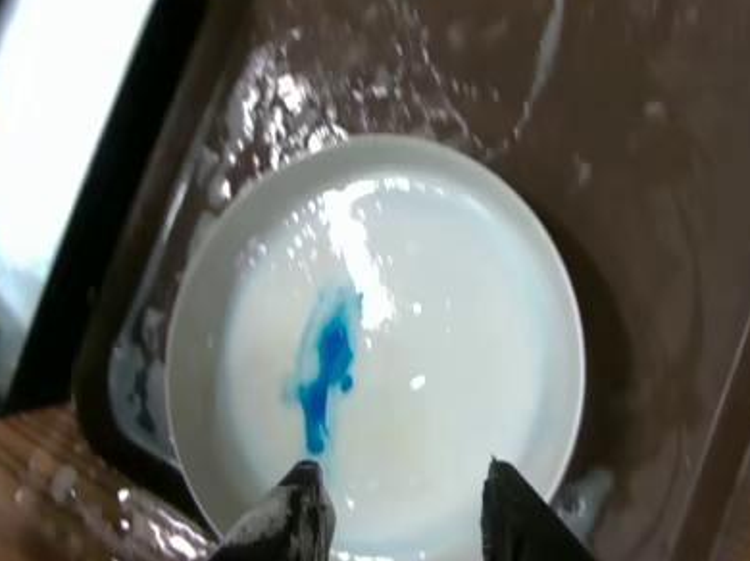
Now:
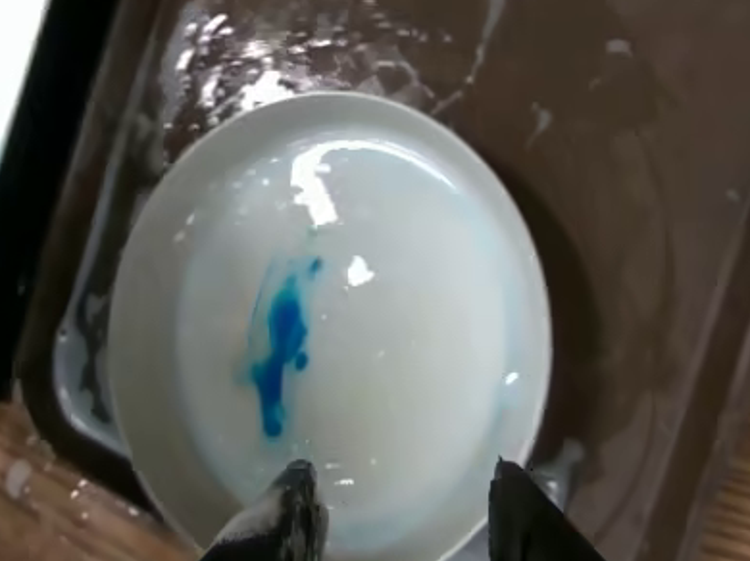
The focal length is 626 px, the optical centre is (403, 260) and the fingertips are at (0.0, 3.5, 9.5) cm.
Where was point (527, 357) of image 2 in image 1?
[561, 388]
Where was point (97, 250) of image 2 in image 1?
[157, 273]
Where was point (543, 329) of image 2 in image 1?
[577, 363]
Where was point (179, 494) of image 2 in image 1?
[223, 504]
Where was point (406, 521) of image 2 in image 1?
[438, 540]
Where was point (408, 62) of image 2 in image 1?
[459, 113]
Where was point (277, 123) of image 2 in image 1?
[335, 162]
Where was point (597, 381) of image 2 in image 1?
[627, 414]
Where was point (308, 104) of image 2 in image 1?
[364, 146]
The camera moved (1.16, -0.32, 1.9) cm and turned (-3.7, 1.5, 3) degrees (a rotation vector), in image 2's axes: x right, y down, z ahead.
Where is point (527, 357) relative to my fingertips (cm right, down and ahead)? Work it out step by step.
Same point in image 1: (561, 388)
Lens distortion: small, but there's too little parallax to triangulate reliably
Estimated depth ≈ 20.9 cm
Right of the camera = (x - centre x) · depth / focal length = (527 - 403) · 20.9 / 626 = 4.1 cm
Down from the camera = (y - centre y) · depth / focal length = (357 - 260) · 20.9 / 626 = 3.2 cm
From the fingertips = (right, down, depth) - fingertips = (4.1, 3.2, 20.9) - (0.0, 3.5, 9.5) = (4.1, -0.3, 11.4) cm
Between the fingers? no
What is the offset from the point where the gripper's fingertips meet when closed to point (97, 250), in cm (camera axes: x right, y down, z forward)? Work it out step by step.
Same point in image 1: (157, 273)
Lens distortion: small
With the camera's turn undone = (157, 273) rotated by (3.7, -1.5, -3) degrees = (138, 246)
Shift in x = 138 - 97 = 41 px
Pixels from centre = 138 - 403 = -265 px
Depth = (focal length · move right - pixels from centre · move ahead) / shift = (626 · 1.16 - (-265) · 1.9) / 41 = (726.16 - (-503.5)) / 41 = 1229.66 / 41 = 30.0 cm
Right of the camera = (x - centre x) · depth / focal length = (97 - 403) · 30.0 / 626 = -14.7 cm
Down from the camera = (y - centre y) · depth / focal length = (250 - 260) · 30.0 / 626 = -0.5 cm
From the fingertips = (right, down, depth) - fingertips = (-14.7, -0.5, 30.0) - (0.0, 3.5, 9.5) = (-14.7, -4.0, 20.5) cm
Between the fingers? no
